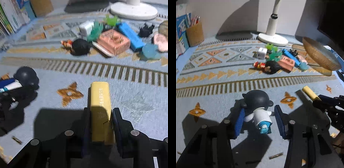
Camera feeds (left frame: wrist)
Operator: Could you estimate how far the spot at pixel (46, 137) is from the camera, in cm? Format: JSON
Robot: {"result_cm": 14.1}
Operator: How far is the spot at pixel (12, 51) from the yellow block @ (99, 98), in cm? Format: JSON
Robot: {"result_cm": 34.2}
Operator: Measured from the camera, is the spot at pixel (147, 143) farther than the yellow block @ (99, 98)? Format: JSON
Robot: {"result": false}
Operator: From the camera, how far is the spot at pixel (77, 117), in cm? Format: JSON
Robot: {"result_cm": 14.8}
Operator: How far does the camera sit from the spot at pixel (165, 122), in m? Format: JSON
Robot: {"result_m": 0.112}
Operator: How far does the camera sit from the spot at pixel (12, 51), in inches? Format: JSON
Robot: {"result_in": 12.5}
